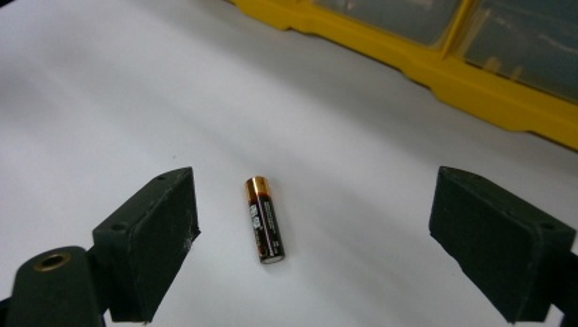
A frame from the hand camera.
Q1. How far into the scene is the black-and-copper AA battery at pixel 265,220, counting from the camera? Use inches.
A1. Approximately 6.4 inches

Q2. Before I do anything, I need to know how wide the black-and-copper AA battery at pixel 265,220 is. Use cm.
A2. Approximately 1.3 centimeters

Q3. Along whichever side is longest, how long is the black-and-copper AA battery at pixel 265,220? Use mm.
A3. Approximately 49 millimeters

